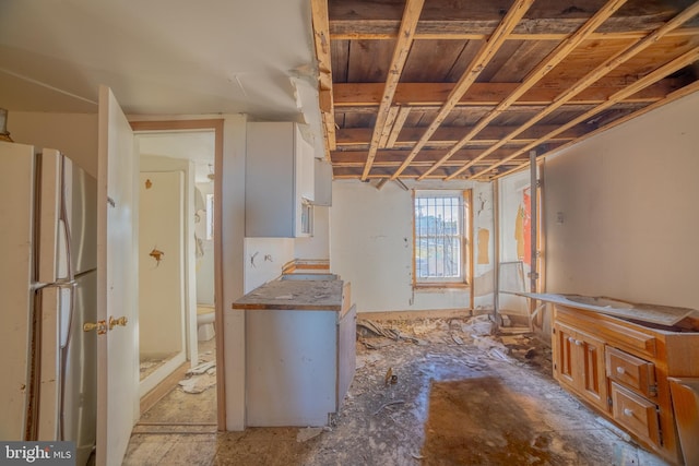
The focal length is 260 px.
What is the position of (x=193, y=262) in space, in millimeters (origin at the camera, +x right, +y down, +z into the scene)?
(-1602, 304, 2727)

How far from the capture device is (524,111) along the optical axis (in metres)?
2.08

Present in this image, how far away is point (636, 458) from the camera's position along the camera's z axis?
162cm

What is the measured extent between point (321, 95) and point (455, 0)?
29.9 inches

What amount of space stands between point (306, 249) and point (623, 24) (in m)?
3.47

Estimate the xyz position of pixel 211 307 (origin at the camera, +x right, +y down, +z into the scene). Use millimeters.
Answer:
(-1928, 1037, 3697)

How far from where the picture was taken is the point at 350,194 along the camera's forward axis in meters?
4.27

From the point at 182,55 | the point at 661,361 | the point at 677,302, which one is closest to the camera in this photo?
the point at 182,55

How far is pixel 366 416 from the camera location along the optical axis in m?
2.03

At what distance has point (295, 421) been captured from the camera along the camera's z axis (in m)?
1.89

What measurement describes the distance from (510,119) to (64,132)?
3410 mm

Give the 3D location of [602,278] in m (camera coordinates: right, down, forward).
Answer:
(2.30, 0.42, 2.41)

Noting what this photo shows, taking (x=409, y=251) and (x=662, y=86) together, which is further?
(x=409, y=251)

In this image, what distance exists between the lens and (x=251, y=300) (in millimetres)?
1683

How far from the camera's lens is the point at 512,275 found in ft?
13.3

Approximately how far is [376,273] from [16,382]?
365cm

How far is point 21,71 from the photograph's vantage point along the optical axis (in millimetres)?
1344

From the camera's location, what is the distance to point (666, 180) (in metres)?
1.90

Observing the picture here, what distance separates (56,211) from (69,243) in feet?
0.60

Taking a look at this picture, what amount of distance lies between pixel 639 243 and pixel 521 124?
1.31 meters

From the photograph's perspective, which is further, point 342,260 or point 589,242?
point 342,260

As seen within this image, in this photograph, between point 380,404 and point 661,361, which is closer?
point 661,361

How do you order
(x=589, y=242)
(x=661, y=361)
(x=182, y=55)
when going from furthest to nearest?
(x=589, y=242), (x=661, y=361), (x=182, y=55)
